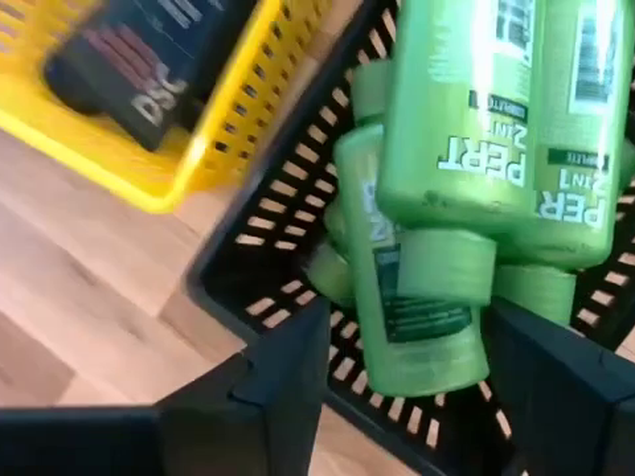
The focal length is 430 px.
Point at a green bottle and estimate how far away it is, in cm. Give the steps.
Position in the image: (457, 176)
Endpoints: (386, 146), (527, 153)
Size in the image = sqrt((527 - 386)**2 + (153 - 146)**2) = 141 px
Real size ~ 3.5 cm
Distance from the camera = focal length * real size / size in the image = 430 * 3.5 / 141 = 10.7 cm
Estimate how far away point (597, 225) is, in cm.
11.5
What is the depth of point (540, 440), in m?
0.078
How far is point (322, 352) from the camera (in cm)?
9.3
